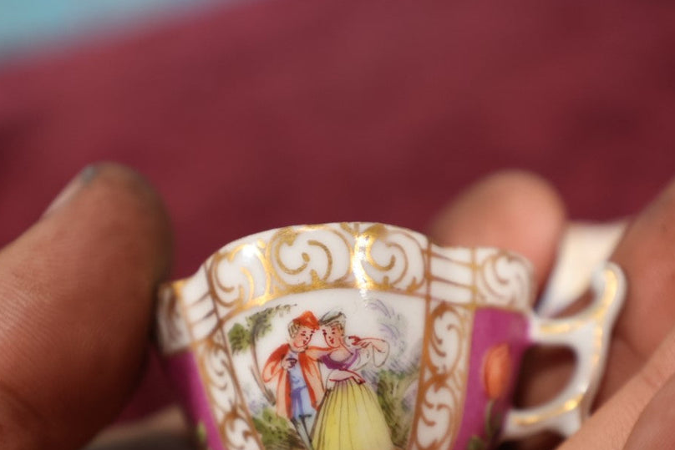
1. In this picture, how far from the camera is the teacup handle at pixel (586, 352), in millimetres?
Around 140 millimetres.
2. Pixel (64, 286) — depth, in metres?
Around 0.131 metres.
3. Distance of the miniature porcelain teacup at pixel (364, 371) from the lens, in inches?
Around 4.9 inches.
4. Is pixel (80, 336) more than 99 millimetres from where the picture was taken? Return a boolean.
True
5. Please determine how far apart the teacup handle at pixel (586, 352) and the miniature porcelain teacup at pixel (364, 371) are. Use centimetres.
Around 3.0 centimetres.
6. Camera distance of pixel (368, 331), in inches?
Around 4.9 inches.
